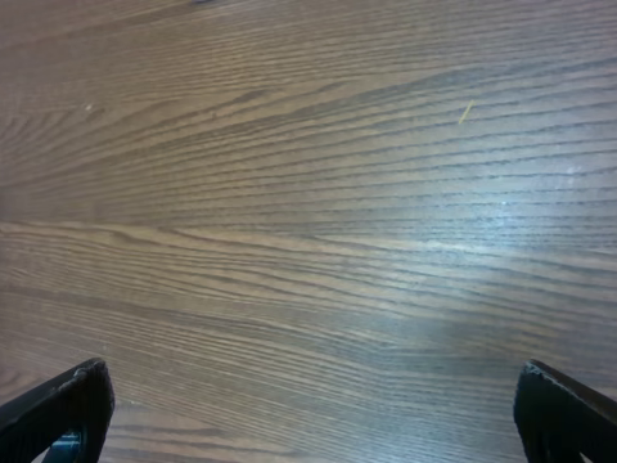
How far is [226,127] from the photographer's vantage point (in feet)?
1.18

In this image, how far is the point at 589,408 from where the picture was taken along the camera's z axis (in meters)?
0.07

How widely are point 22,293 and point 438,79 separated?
47.1cm

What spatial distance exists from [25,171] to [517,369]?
1.704 ft

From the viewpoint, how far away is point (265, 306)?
1.091 feet

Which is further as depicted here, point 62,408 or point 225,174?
point 225,174

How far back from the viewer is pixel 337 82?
0.32 metres

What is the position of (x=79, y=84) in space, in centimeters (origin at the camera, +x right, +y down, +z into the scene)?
(-24.4, -15.7, 44.1)

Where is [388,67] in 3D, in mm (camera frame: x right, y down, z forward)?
(59, -121, 305)

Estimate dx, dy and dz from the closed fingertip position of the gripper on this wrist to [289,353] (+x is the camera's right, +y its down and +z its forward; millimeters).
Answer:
(-15, 59, 227)

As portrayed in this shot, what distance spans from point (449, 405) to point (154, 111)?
352 mm

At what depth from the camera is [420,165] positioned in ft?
0.95

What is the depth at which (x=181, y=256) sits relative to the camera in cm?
37.0

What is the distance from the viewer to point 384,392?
29.0cm

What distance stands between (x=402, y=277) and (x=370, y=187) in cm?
6.9

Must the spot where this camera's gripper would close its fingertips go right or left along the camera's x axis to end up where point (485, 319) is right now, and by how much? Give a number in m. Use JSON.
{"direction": "right", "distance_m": 0.114}

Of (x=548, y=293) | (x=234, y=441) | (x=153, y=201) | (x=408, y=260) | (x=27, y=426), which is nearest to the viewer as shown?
(x=27, y=426)

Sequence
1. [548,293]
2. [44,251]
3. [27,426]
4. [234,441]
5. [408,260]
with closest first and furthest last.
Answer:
[27,426]
[548,293]
[408,260]
[234,441]
[44,251]

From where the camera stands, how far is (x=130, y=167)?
0.40 metres

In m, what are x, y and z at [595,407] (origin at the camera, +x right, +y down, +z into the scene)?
(0.048, 0.029, 0.069)

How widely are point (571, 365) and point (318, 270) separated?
17.3cm

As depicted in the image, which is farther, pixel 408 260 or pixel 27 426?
pixel 408 260

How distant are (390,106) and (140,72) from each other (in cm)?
25.4

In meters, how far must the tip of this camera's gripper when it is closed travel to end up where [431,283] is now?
0.20

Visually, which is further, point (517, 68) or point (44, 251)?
point (44, 251)

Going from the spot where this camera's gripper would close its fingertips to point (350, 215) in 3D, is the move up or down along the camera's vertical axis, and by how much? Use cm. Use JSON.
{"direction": "up", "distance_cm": 4.6}

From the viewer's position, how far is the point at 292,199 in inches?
12.97
